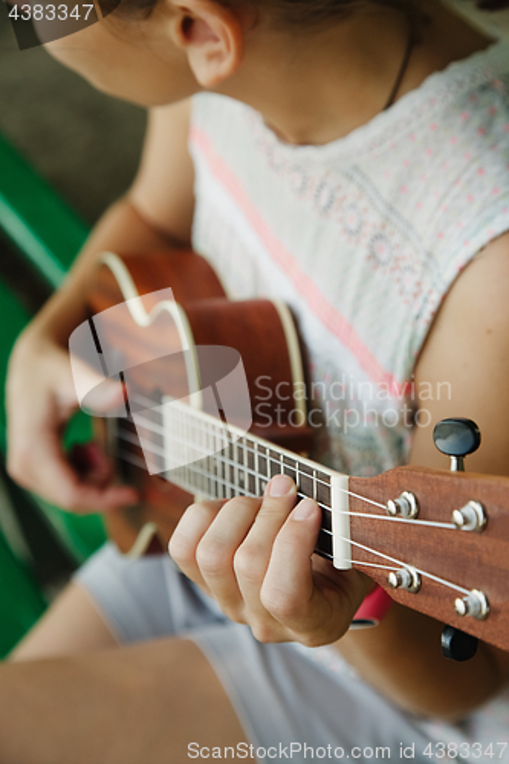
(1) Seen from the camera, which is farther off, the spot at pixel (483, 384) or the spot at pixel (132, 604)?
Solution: the spot at pixel (132, 604)
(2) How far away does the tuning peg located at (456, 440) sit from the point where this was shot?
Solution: roughly 484 mm
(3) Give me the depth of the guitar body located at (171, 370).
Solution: roughly 699 mm
